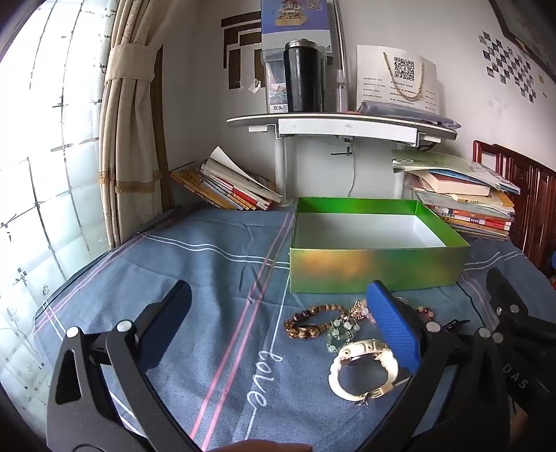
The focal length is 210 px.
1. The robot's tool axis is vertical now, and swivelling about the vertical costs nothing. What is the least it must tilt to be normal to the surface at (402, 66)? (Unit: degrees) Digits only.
84
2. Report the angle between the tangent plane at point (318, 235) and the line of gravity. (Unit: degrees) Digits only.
86
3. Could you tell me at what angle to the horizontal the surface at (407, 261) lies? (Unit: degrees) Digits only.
89
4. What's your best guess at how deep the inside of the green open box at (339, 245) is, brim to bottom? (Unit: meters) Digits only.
0.07
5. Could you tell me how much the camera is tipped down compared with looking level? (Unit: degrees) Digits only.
25
